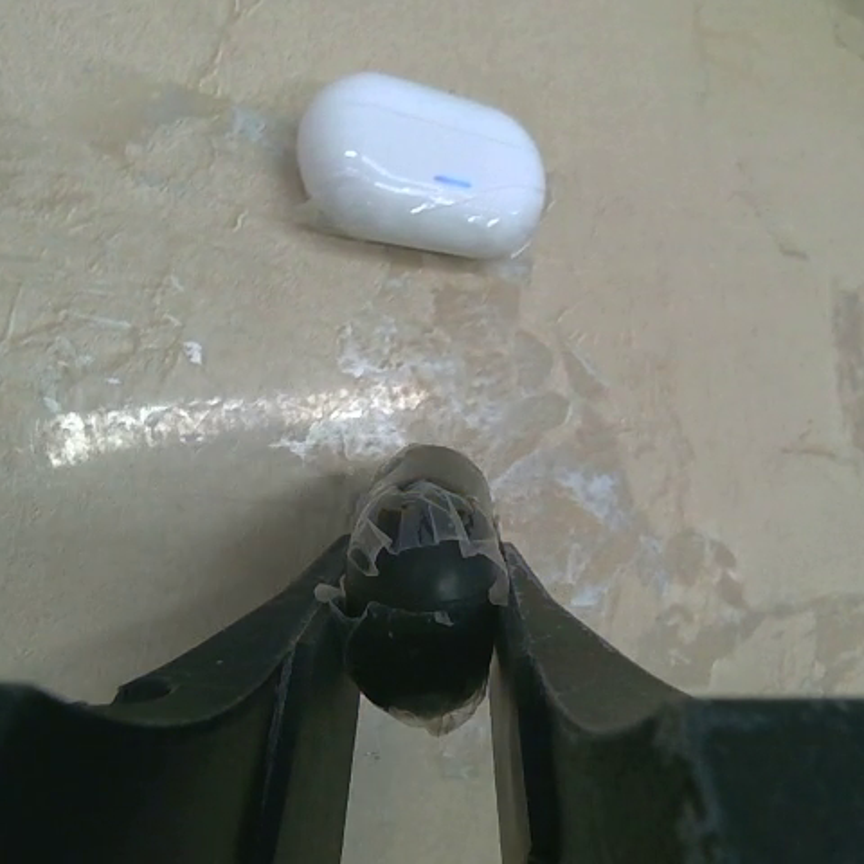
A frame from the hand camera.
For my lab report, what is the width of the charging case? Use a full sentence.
A gripper closing on the charging case needs an opening of about 3.9 cm.
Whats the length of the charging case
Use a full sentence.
From one end to the other, the charging case is roughly 6.5 cm.
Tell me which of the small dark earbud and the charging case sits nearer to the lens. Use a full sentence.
Between the small dark earbud and the charging case, the one more in the foreground is the small dark earbud.
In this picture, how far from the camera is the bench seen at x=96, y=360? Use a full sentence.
In camera coordinates, the bench has a depth of 14.7 cm.
